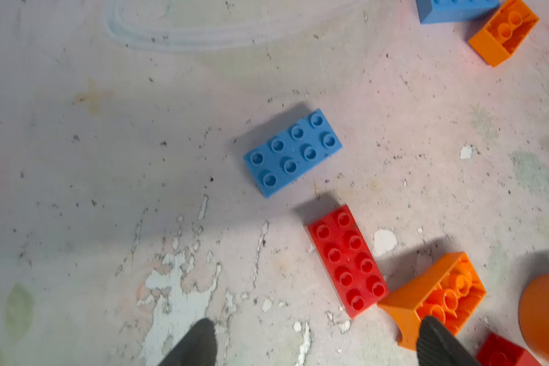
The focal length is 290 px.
### Which direction of camera yaw, left or right, would bring the upturned orange brick at <436, 292> closer to the middle of the image?
Right

### If the upturned orange brick at <436, 292> were knocked directly away from the long red brick at <347, 261>, would it slide toward the left or right edge of the picture?
Right

